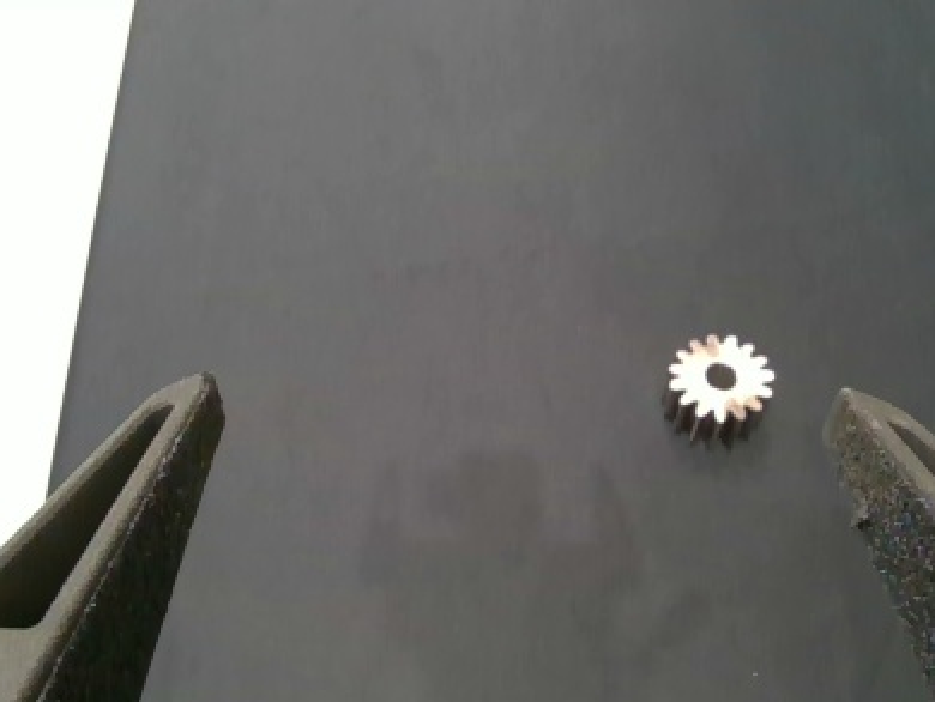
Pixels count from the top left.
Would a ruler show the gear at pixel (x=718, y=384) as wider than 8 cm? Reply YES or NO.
NO.

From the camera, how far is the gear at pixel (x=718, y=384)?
Approx. 39.8 cm.

